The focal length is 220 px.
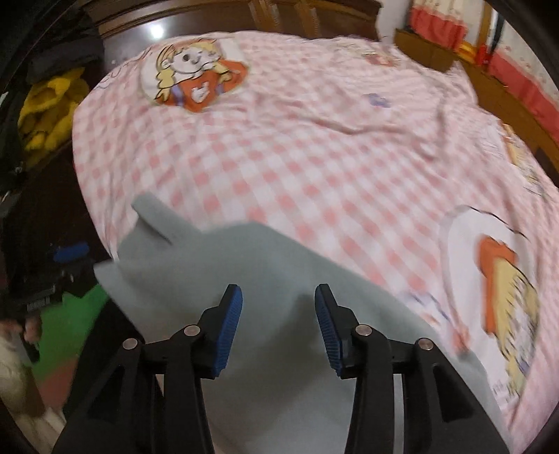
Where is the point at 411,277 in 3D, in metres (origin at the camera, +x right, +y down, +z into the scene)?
(0.123, 0.040, 0.173)

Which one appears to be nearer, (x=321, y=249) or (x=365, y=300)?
(x=365, y=300)

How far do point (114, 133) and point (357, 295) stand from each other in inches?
17.88

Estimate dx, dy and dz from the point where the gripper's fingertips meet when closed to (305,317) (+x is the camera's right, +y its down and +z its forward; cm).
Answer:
(1.7, 2.3, 1.6)

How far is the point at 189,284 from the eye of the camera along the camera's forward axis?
153 millimetres

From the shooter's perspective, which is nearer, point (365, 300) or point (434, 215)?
point (365, 300)

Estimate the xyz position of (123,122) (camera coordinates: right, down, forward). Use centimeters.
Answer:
(-30.0, -21.5, 28.7)

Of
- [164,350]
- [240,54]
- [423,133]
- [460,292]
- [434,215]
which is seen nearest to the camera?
[164,350]

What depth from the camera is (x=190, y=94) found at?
309 mm

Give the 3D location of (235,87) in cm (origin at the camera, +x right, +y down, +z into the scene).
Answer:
(-8.4, -27.6, 33.1)

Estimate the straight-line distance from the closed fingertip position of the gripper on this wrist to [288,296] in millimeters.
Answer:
24

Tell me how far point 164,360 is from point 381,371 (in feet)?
0.246

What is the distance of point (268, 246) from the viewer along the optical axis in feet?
0.562

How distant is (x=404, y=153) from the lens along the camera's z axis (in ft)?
0.967

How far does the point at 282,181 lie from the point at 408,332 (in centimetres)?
18.9

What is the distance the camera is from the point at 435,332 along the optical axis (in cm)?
12.8

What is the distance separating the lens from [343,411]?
0.378 feet

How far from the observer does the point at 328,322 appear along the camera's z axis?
0.091 meters

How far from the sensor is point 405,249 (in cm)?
19.2

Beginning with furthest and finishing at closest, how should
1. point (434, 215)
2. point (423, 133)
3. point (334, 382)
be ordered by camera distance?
point (423, 133) → point (434, 215) → point (334, 382)

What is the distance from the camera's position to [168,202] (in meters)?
0.216

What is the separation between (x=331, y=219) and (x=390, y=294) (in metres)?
0.093

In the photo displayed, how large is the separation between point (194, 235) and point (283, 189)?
0.101 meters

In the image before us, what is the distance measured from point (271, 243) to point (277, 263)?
0.060ft

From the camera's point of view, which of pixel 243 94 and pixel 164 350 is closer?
pixel 164 350

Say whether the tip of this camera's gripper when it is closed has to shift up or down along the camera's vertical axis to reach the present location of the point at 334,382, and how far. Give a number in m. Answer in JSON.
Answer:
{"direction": "down", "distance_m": 0.071}

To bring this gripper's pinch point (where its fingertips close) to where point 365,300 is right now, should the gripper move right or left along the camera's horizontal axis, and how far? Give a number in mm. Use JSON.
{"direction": "right", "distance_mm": 62}
